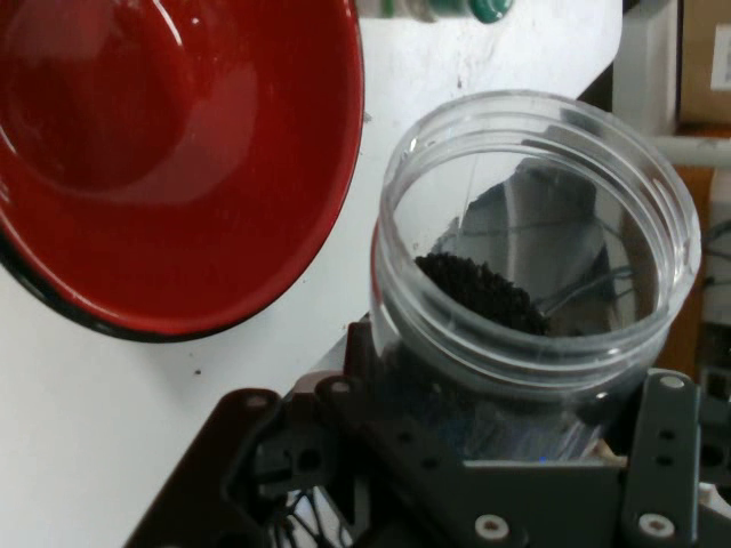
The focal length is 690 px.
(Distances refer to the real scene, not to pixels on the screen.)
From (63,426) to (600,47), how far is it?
561 mm

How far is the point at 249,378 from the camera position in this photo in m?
0.335

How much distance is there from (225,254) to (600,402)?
155 millimetres

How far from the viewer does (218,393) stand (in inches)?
12.61

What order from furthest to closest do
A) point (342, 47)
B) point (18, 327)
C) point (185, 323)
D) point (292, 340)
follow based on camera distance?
point (292, 340) → point (342, 47) → point (18, 327) → point (185, 323)

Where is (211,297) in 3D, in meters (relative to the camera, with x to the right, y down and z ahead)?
(-0.052, 0.008, 0.234)

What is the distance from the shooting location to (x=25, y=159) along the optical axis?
0.748 feet

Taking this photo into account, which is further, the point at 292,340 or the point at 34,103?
the point at 292,340

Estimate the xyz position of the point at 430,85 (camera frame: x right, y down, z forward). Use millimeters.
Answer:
(39, -114, 420)

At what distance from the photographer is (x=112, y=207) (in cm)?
25.0

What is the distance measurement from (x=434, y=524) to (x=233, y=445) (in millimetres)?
43

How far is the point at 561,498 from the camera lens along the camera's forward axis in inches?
4.24

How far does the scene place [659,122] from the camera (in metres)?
1.150

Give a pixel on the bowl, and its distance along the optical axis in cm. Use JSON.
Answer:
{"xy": [171, 160], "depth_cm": 27.2}

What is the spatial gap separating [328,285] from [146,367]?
0.383 ft

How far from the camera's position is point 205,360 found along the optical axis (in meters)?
0.310

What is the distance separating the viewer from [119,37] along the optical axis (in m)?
0.248

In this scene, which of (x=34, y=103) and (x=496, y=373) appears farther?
(x=34, y=103)
